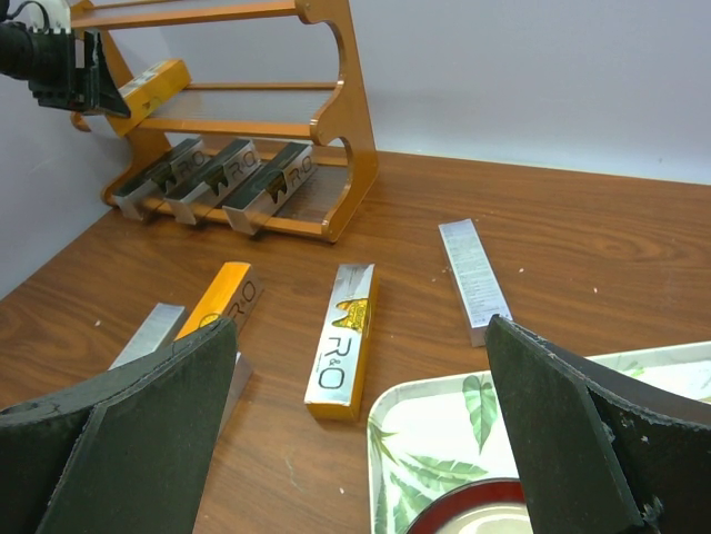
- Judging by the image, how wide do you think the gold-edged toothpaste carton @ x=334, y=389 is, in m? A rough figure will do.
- About 0.05m.
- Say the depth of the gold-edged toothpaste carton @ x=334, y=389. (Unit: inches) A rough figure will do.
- About 17in.
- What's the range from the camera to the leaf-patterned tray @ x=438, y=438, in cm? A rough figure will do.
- About 41cm.
